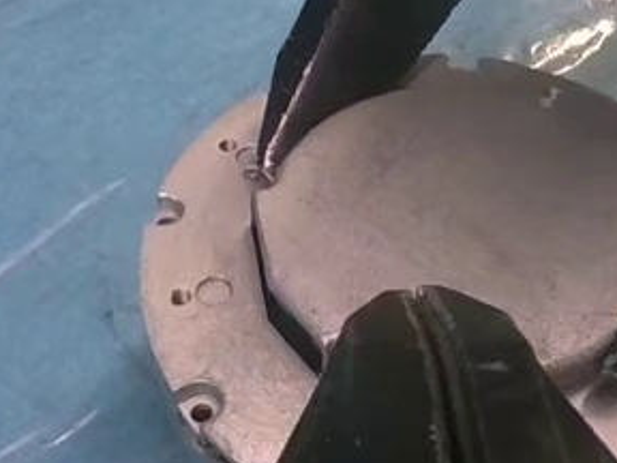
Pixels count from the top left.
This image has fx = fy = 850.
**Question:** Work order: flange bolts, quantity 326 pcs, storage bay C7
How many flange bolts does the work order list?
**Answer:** The work order lists 326 pcs of flange bolts.

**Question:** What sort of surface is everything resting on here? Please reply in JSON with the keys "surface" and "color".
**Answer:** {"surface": "flat surface with pale scuffs or reflections", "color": "blue"}

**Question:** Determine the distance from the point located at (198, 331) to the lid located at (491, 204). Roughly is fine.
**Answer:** 5 cm

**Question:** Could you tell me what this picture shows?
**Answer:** Dark gripper fingers are reaching over a round, grey metal part that has small holes and notches around its rim.

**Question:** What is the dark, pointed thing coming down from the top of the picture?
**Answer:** A gripper finger

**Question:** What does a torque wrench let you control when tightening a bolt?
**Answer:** The tightening torque

